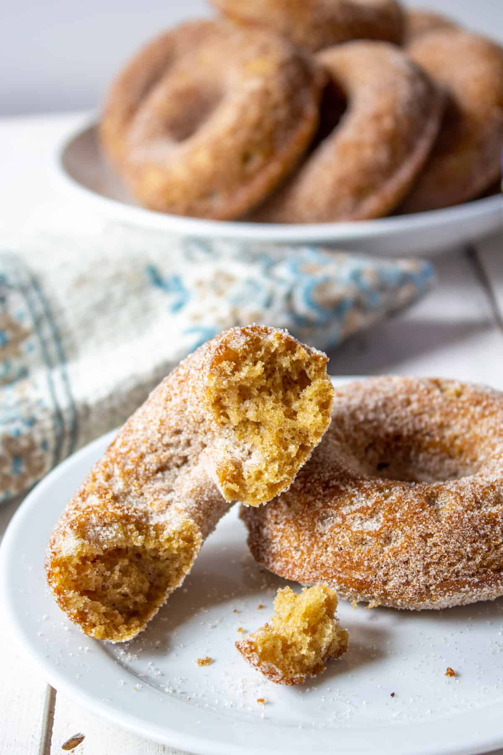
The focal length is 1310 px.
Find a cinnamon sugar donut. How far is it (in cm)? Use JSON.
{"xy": [185, 475], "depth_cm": 28.3}
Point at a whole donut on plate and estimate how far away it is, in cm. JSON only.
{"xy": [210, 118], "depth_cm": 47.7}
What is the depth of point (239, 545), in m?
0.300
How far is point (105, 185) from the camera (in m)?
0.528
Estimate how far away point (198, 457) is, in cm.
28.3
